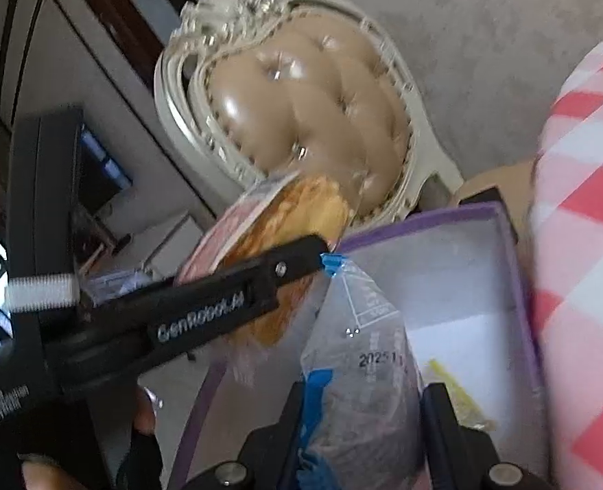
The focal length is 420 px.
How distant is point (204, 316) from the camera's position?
0.136 m

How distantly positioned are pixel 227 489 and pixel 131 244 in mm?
3042

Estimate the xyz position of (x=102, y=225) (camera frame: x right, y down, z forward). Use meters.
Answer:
(-1.669, -0.194, 3.261)

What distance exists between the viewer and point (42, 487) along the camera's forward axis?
11.0cm

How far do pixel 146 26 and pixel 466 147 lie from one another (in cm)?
158.8

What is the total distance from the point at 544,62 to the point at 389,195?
625mm

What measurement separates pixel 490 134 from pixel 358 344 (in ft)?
4.021

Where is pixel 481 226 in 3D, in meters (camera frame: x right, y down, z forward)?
(0.131, -0.015, 0.290)

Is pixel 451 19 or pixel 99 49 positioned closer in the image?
pixel 451 19

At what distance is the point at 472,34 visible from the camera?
0.975 m

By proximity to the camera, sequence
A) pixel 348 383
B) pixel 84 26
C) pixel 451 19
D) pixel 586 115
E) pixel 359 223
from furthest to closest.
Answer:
pixel 84 26 > pixel 451 19 > pixel 359 223 > pixel 586 115 > pixel 348 383

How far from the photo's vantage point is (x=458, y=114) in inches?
46.14

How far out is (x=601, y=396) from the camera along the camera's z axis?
5.02 inches

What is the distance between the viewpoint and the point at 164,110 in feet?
1.759

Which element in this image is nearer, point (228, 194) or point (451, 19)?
point (228, 194)

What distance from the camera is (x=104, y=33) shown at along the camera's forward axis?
5.840 ft

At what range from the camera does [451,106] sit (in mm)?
1168

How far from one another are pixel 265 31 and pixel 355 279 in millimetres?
683

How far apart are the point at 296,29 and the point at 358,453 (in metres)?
0.755

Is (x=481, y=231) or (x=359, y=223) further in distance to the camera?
(x=359, y=223)

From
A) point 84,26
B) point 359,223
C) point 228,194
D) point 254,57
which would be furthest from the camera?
point 84,26

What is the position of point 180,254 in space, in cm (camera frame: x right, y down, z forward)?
(-68.5, 4.1, 231.5)

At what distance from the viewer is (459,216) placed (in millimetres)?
296
